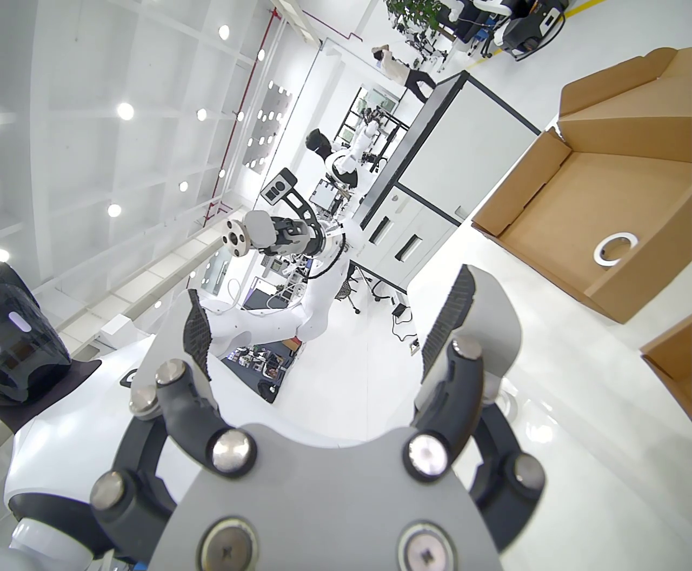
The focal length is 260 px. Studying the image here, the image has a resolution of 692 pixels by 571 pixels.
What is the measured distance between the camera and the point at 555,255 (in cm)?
38.6

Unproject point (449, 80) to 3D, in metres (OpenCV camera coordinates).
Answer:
(0.398, -0.659, 0.830)

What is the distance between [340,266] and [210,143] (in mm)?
6150

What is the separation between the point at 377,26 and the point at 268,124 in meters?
2.913

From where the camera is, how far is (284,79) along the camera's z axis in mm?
5609

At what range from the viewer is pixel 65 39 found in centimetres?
235.1

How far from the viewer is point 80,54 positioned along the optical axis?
2.582 meters

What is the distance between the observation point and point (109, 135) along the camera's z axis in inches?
135.45

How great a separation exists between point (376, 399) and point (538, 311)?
183.2 centimetres

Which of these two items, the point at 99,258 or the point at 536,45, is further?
the point at 99,258

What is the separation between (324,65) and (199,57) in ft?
8.197

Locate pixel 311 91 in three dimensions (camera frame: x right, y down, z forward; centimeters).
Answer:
(-42.7, -400.3, 550.9)

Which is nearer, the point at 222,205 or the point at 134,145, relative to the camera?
the point at 134,145

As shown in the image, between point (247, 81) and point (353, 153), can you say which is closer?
point (353, 153)

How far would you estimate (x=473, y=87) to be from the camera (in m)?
0.741

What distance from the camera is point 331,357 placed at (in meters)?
3.428

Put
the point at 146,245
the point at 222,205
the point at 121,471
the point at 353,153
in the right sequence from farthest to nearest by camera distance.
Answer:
the point at 222,205
the point at 146,245
the point at 353,153
the point at 121,471

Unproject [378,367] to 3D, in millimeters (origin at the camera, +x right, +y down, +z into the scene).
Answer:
(390, 770, 2174)

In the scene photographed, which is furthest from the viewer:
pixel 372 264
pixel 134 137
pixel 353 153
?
pixel 134 137

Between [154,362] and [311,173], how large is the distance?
21.197 ft

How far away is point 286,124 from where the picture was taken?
5830 mm

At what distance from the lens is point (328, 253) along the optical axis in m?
0.523

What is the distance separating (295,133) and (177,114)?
95.97 inches
